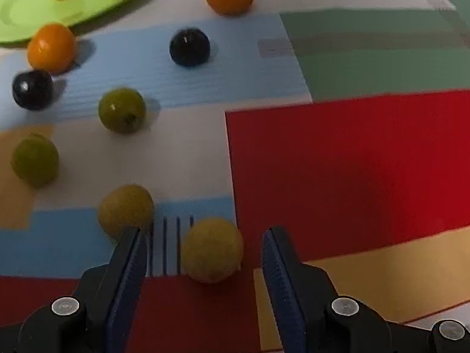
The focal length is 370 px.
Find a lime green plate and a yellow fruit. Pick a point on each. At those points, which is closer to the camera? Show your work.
Lime green plate: pixel (19, 5), depth ~ 36.2 cm
Yellow fruit: pixel (213, 248), depth ~ 14.5 cm
Compare the depths: 14.5 < 36.2
Closer to the camera: yellow fruit
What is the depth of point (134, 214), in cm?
16.2
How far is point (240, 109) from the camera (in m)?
0.225
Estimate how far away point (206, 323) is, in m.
0.144
